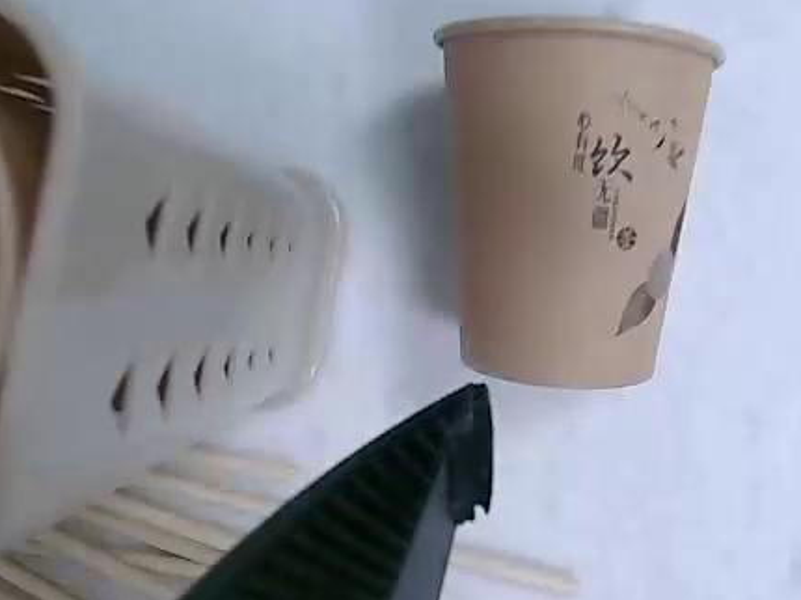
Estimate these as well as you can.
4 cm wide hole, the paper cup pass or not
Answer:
No.
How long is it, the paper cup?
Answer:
~8.5 cm.
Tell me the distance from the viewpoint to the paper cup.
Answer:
~19.5 cm.
